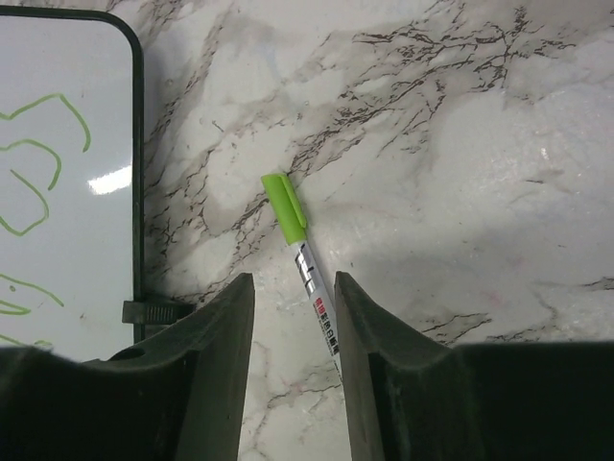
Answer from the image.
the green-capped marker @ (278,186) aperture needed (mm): 14
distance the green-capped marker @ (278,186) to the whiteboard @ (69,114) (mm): 133
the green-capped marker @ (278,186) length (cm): 4
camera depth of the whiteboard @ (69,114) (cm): 22
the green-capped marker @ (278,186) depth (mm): 208
